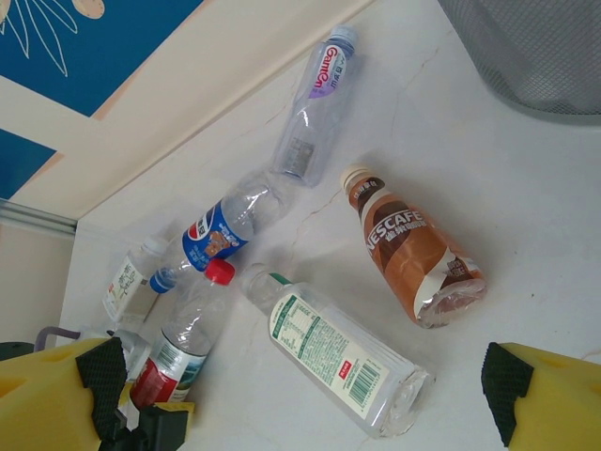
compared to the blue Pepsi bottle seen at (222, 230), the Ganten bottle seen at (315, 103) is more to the right in this shot.
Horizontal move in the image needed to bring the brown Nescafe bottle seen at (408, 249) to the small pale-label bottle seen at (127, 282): left.
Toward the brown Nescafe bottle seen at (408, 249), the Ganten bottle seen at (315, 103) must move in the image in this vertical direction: down.
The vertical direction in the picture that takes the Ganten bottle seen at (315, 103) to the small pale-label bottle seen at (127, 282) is down.
